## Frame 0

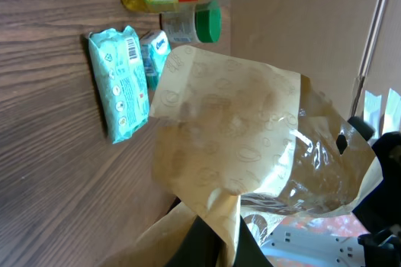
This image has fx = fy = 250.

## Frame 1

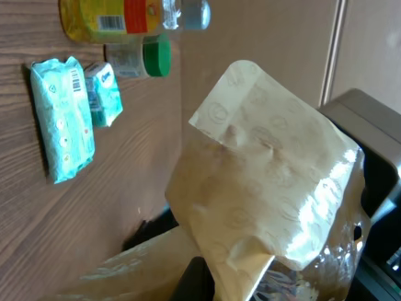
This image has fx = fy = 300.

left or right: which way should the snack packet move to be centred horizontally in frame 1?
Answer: Right
